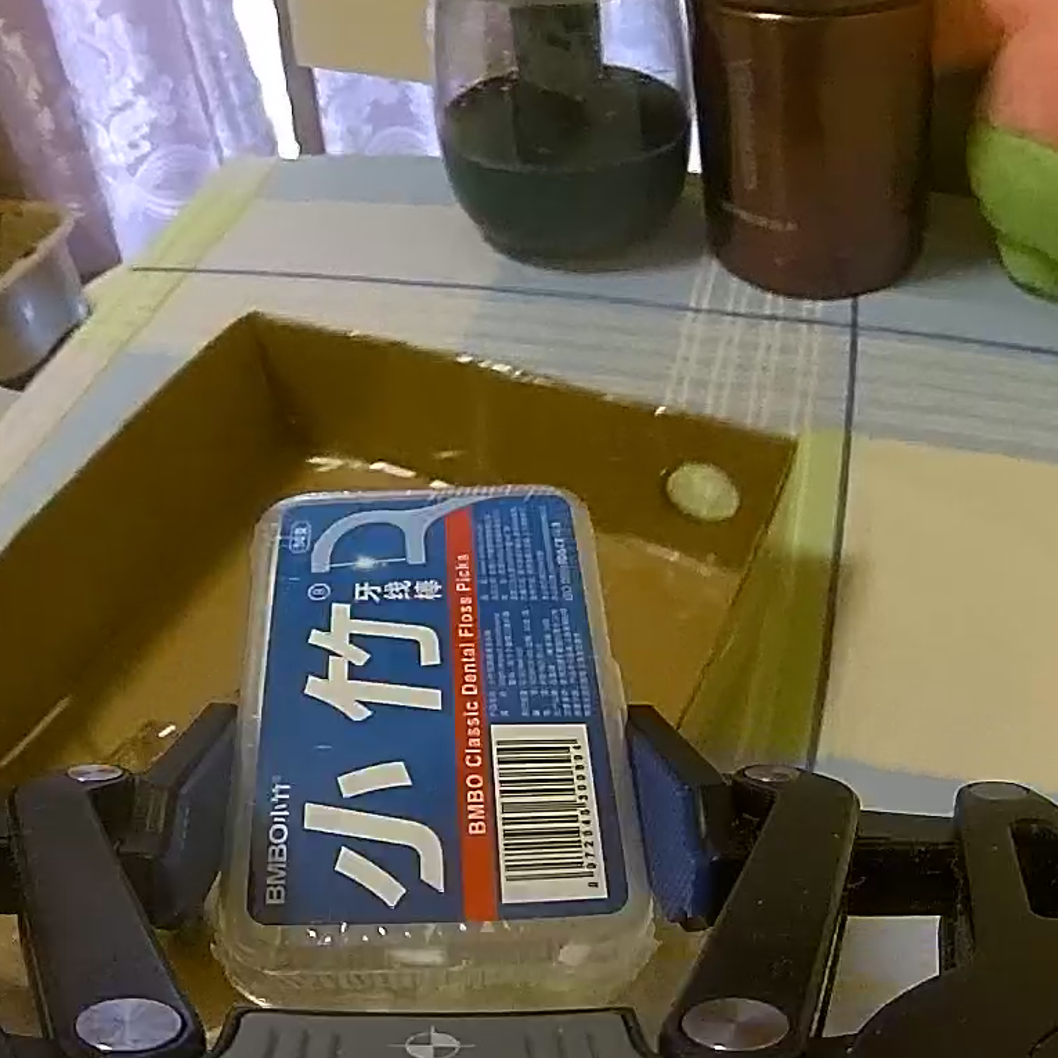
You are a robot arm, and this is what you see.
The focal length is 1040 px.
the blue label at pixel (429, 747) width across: 1.7 inches.
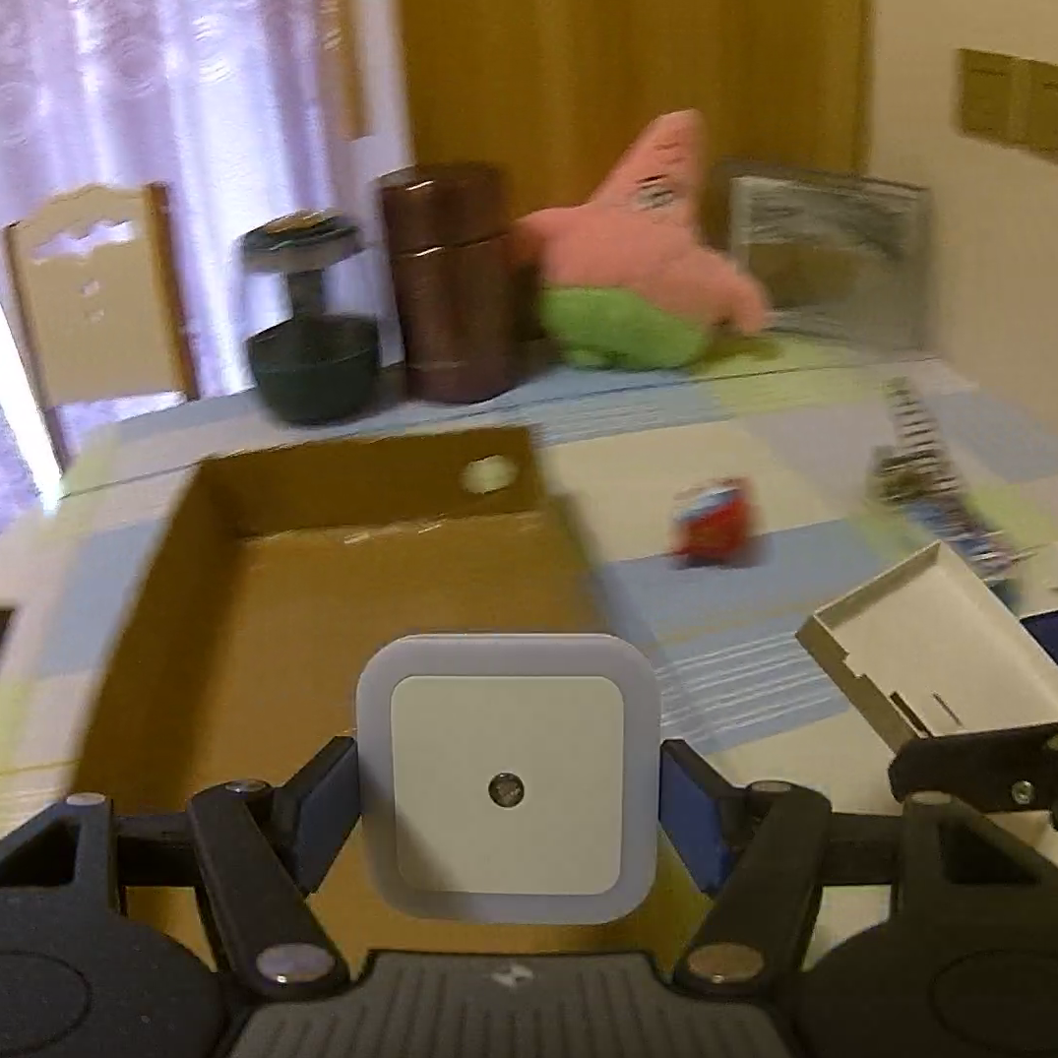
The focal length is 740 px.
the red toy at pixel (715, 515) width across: 1.8 inches.
